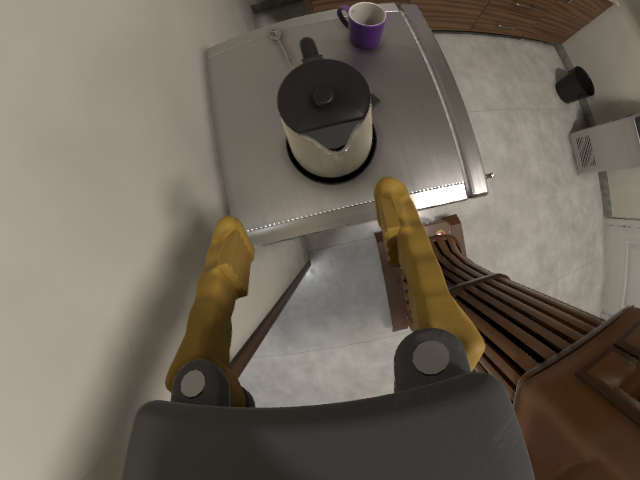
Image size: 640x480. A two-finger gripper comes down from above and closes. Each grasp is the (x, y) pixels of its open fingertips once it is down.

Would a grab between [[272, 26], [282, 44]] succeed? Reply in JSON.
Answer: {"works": false, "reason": "blocked"}

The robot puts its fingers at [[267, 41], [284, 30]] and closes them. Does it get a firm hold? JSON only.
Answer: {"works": true}

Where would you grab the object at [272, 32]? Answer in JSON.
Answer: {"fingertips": [[264, 44], [288, 28]]}

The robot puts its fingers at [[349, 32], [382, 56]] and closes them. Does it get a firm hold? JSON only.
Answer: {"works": false, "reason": "slips"}

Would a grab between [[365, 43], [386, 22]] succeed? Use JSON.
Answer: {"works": true}

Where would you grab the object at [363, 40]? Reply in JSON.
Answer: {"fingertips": [[345, 29], [385, 34]]}

